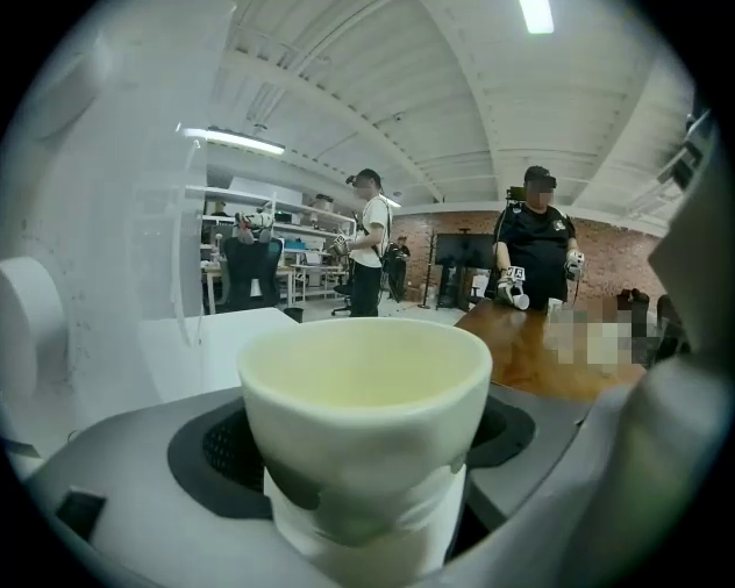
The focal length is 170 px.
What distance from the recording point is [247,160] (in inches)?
93.22

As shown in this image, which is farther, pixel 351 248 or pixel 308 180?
pixel 308 180

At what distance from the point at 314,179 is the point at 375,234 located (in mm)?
3234

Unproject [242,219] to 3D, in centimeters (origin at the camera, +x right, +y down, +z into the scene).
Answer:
(-98.1, -59.3, 114.8)

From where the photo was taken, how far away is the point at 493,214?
11.125 ft

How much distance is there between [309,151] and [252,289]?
9.497ft

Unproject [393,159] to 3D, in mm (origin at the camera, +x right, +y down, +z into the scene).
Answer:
(454, -2315, 2578)

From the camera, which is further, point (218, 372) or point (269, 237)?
point (269, 237)

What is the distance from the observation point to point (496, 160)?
199.5 cm

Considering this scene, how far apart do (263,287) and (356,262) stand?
91.5 centimetres

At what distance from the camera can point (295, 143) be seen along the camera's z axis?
2384mm

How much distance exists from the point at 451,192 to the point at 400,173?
1425mm

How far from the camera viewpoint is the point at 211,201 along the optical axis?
2079 mm

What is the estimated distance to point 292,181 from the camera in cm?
311.9

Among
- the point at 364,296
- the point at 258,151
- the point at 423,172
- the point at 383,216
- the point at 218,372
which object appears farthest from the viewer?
the point at 423,172

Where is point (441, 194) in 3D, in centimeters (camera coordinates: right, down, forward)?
(190.4, -256.5, 398.9)

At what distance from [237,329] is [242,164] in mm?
3798

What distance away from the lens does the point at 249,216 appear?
116.9cm

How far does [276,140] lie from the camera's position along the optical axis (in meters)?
2.21

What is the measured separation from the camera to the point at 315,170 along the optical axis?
313.7 cm

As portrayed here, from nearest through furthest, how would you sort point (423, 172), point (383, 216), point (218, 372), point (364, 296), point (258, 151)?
point (218, 372)
point (383, 216)
point (364, 296)
point (258, 151)
point (423, 172)

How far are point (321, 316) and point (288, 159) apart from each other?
3.03m

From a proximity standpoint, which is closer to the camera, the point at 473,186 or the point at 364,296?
the point at 364,296
